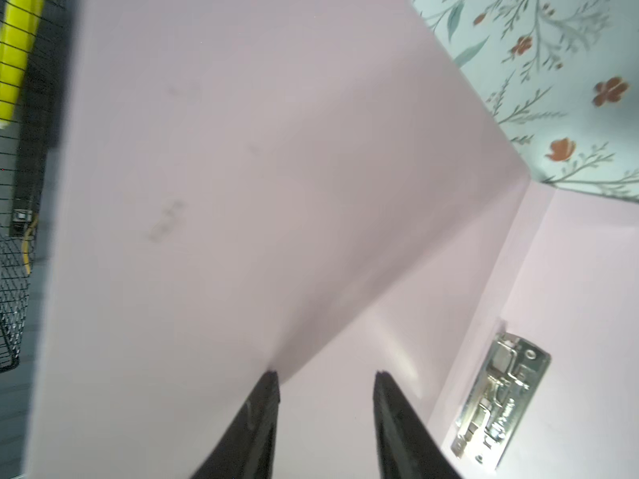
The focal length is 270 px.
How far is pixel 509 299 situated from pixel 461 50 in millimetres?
209

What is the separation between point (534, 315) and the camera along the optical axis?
18.8cm

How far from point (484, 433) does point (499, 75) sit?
268mm

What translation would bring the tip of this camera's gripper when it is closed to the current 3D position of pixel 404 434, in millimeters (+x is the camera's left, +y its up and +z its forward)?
(-19, 3, -29)

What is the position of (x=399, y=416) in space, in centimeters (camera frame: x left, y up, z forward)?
(-2.1, -4.4, 7.2)

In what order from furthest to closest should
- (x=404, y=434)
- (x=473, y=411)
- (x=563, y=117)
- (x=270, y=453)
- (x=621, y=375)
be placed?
(x=473, y=411) > (x=563, y=117) > (x=621, y=375) > (x=270, y=453) > (x=404, y=434)

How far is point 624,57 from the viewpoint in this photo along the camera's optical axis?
0.165m

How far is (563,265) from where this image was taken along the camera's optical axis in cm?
18.0

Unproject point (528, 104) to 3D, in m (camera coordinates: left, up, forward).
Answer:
(-0.161, 0.098, 0.200)

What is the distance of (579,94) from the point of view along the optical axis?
7.06 inches

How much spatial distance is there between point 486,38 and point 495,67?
2.8cm

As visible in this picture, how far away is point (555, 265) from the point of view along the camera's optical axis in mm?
182

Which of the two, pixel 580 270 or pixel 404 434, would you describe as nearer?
pixel 404 434

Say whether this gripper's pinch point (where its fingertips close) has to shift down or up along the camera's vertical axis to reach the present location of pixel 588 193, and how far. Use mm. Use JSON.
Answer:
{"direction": "up", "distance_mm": 77}

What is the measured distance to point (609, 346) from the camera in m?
0.161

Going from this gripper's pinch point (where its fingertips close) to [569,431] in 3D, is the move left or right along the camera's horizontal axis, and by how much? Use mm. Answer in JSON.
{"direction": "right", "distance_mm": 160}

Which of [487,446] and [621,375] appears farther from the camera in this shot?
[487,446]

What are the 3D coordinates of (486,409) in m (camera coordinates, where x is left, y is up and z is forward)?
(-0.129, -0.123, 0.207)

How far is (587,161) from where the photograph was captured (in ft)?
0.573

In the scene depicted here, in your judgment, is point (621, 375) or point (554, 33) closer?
point (621, 375)

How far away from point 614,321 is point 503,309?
0.057 m

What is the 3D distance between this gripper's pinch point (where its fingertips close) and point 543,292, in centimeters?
18.1

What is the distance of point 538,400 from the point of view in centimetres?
18.4

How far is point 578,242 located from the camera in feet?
0.575

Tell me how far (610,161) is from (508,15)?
0.451ft

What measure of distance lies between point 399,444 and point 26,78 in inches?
12.95

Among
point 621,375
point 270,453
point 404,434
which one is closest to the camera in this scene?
point 404,434
